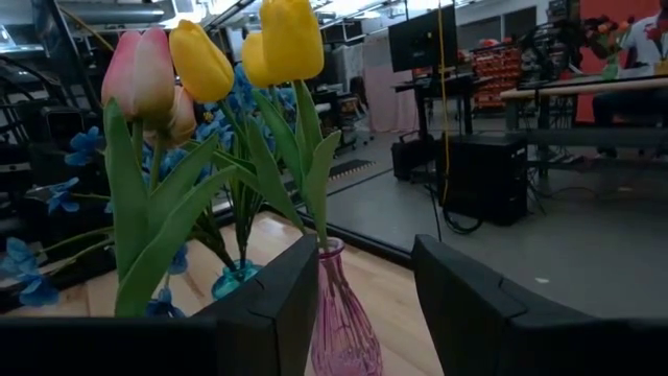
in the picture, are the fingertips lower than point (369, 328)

No

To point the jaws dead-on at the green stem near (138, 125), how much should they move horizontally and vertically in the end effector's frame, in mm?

Left by 117 mm; up by 24 mm

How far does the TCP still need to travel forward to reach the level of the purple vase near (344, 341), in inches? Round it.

Roughly 5 in

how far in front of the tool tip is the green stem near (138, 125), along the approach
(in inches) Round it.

Roughly 3 in

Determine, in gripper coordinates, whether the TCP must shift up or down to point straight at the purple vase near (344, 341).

Down

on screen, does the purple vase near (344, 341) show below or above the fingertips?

Below

